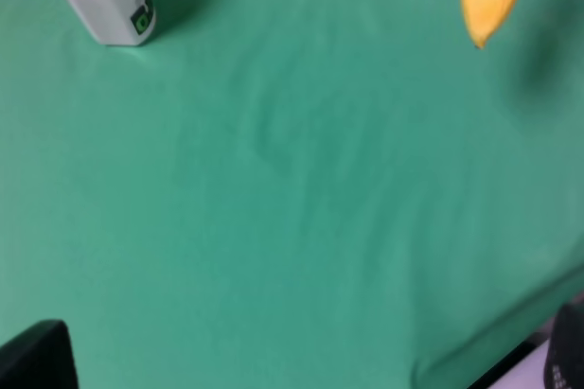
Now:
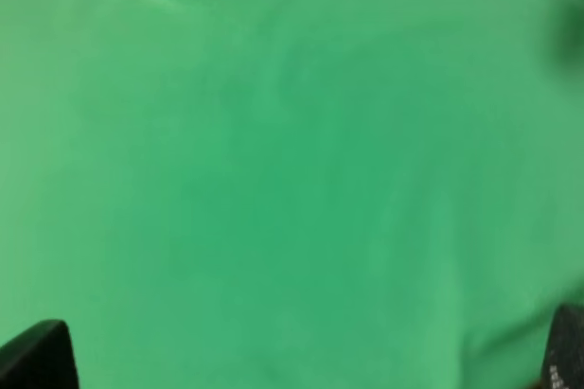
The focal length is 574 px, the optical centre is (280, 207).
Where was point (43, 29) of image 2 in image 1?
[33, 96]
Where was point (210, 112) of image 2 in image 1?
[192, 169]
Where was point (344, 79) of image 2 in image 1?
[308, 128]
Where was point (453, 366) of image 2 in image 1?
[406, 385]
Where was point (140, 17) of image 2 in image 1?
[119, 75]
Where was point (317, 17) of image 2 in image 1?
[281, 64]
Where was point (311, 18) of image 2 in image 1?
[276, 65]
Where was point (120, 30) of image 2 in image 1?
[103, 91]
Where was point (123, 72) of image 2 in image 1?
[111, 135]
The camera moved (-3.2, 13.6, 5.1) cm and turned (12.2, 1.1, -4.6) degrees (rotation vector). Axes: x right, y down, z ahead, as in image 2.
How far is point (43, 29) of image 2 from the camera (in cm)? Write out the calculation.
In image 1: (33, 96)
Lens distortion: small
Without the rotation = (33, 96) rotated by (-12.2, -1.1, 4.6) degrees = (30, 200)
Parallax in y = 200 - 29 = 171 px
Pixels from centre = 200 - 207 = -7 px
Depth = (focal length · move down - pixels from centre · move ahead) / parallax = (574 · 13.6 - (-7) · 5.1) / 171 = (7806.4 - (-35.7)) / 171 = 7842.1 / 171 = 45.9 cm
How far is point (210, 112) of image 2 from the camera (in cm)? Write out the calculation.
In image 1: (192, 169)
Lens distortion: small
Without the rotation = (192, 169) rotated by (-12.2, -1.1, 4.6) degrees = (178, 284)
Parallax in y = 284 - 112 = 172 px
Pixels from centre = 284 - 207 = 77 px
Depth = (focal length · move down - pixels from centre · move ahead) / parallax = (574 · 13.6 - 77 · 5.1) / 172 = (7806.4 - 392.7) / 172 = 7413.7 / 172 = 43.1 cm
